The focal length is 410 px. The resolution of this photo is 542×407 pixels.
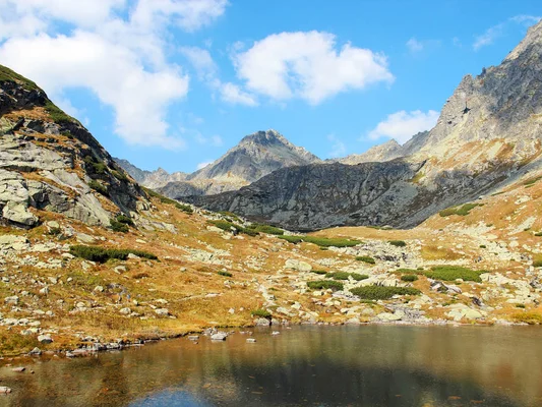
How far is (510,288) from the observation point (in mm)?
49841

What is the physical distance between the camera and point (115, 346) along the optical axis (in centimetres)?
2774

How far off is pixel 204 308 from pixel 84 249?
46.9ft

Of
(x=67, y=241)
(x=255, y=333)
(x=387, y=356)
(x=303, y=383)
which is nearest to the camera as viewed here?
(x=303, y=383)

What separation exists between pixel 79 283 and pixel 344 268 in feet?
131

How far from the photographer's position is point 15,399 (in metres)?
18.1

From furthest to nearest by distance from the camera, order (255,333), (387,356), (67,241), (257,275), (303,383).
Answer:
(257,275) → (67,241) → (255,333) → (387,356) → (303,383)

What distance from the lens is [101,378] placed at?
71.2 ft

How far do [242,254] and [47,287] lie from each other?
3614 centimetres

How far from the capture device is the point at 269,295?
4447cm

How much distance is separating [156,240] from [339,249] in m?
33.8

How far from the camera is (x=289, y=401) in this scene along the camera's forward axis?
19.5 meters

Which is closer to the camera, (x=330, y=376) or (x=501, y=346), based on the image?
(x=330, y=376)

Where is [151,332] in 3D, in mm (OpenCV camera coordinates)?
(-9119, 9788, 31534)

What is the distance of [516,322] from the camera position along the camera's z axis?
40.8 m

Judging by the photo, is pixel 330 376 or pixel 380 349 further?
pixel 380 349

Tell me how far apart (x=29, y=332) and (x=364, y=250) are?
59.4 m

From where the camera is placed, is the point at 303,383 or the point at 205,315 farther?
the point at 205,315

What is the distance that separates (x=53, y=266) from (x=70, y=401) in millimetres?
21865

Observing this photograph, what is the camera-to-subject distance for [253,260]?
210 ft

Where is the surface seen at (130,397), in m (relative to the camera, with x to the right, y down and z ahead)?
(-6.55, 9.05, 19.37)

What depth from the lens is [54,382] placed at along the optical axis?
2061 cm

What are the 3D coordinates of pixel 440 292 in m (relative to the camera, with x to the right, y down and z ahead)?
(20.02, 10.50, 48.93)
